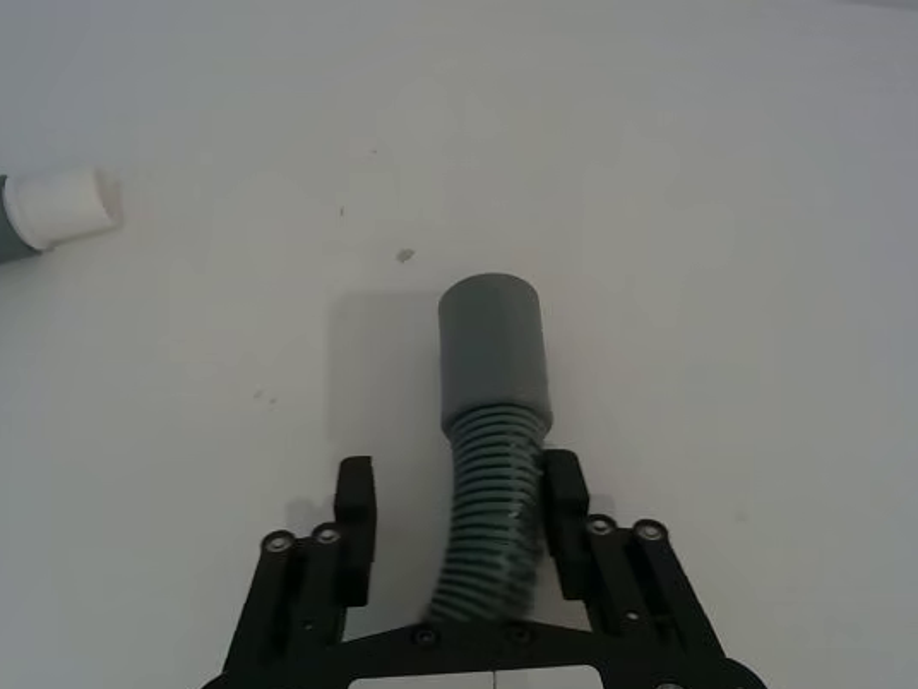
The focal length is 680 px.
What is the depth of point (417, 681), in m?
0.107
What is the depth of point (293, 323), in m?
0.200
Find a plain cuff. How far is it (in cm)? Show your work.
Location: (492, 352)
Edges: (440, 353), (543, 350)
Apparent span = √((543 − 440)² + (353 − 350)²) = 103 px
Physical span ≈ 2.7 cm
Distance = focal length × physical span / apparent span = 680 × 2.7 / 103 = 17.8 cm
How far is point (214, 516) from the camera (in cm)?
17.8
